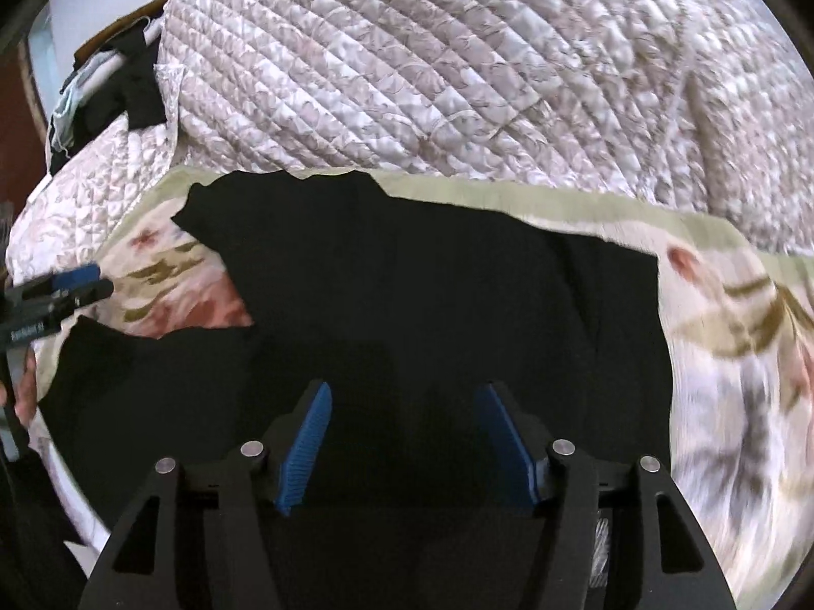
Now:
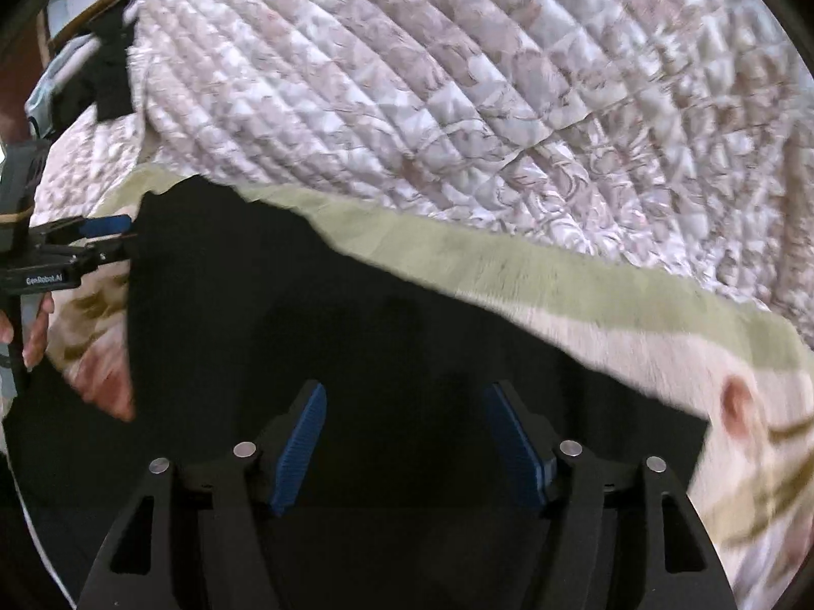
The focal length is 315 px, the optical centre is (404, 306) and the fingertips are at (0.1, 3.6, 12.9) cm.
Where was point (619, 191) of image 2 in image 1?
[569, 148]
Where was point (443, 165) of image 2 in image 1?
[448, 142]
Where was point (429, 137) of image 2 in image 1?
[437, 124]
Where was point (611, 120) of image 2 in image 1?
[555, 100]
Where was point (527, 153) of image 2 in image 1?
[503, 128]
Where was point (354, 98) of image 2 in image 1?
[380, 101]
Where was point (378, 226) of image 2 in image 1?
[408, 184]
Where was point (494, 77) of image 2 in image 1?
[478, 81]
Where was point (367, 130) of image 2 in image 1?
[391, 123]
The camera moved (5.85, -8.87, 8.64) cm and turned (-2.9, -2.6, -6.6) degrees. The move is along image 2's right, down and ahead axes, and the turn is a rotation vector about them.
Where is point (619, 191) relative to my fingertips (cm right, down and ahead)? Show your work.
In image 1: (569, 148)
Lens distortion: too large to triangulate
Depth by eye ≈ 20.4 cm
Right of the camera ≈ 17.9 cm
Down from the camera ≈ -9.6 cm
Offset = (right, down, depth) - fingertips = (17.9, -9.6, 20.4) - (0.1, 3.6, 12.9) = (17.8, -13.2, 7.5) cm
Would the fingertips close on that exact spot? no
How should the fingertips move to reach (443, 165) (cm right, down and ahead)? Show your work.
In image 1: (448, 142)
Lens distortion: too large to triangulate
Depth by eye ≈ 23.7 cm
Right of the camera ≈ 3.2 cm
Down from the camera ≈ -11.5 cm
Offset = (right, down, depth) - fingertips = (3.2, -11.5, 23.7) - (0.1, 3.6, 12.9) = (3.1, -15.1, 10.8) cm
Would the fingertips close on that exact spot? no
